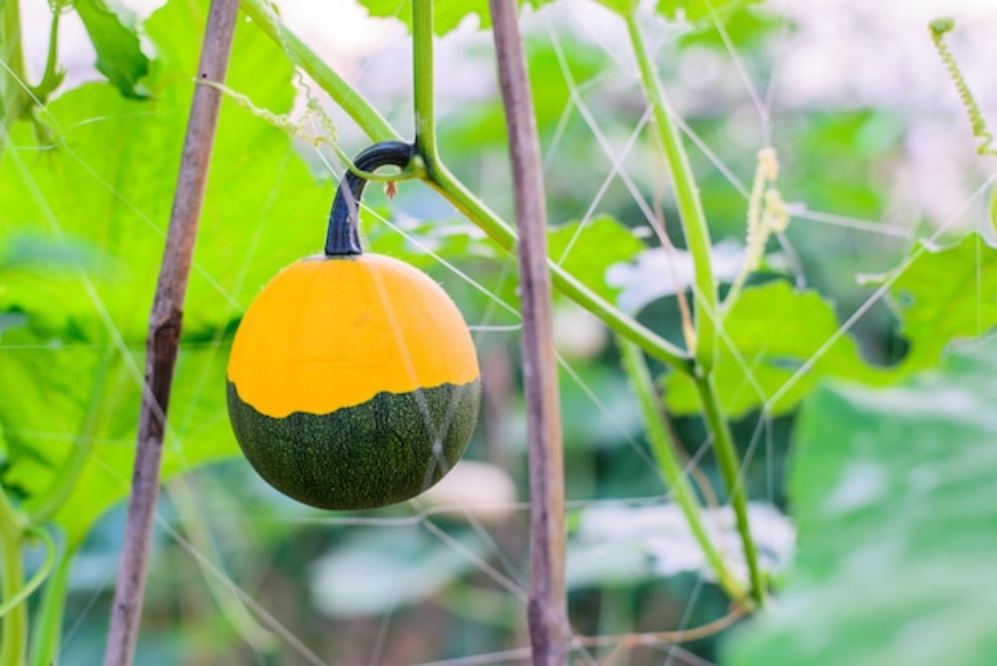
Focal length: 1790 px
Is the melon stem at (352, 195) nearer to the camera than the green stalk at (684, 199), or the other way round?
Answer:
the melon stem
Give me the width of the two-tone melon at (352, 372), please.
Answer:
7.3cm
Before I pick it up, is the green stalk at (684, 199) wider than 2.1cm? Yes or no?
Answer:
no
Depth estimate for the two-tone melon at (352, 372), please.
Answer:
51.9cm
